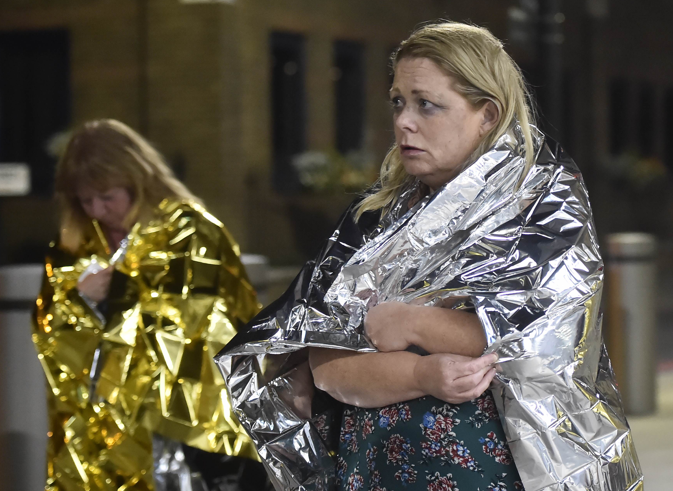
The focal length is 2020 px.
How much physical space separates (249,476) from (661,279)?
30.8 m

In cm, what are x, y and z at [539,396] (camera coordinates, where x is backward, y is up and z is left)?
(-406, -30, -41)

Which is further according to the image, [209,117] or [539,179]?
[209,117]

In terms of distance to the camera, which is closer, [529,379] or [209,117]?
[529,379]

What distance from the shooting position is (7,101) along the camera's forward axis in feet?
87.6

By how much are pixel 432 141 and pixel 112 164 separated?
2647 mm

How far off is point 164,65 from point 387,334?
2104cm

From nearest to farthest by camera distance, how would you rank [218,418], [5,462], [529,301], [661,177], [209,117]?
[529,301], [218,418], [5,462], [209,117], [661,177]

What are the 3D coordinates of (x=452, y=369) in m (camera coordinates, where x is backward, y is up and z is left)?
(-4.00, -0.25, -0.23)

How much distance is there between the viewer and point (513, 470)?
164 inches

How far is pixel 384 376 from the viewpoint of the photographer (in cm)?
423

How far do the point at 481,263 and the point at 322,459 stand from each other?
36.3 inches

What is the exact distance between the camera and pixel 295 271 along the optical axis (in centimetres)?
2347

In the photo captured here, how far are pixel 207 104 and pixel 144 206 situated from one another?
18.0 meters

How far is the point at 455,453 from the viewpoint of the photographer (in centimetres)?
417

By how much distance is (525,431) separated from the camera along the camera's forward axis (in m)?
4.05

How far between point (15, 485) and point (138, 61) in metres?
17.6

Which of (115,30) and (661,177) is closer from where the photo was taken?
(115,30)

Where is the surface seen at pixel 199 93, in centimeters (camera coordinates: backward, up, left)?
(-2478, 187, 168)

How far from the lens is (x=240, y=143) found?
83.1ft

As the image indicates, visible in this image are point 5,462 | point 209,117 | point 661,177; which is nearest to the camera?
point 5,462

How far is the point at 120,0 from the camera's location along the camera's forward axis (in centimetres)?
2544

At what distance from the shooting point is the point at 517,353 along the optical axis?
400 cm
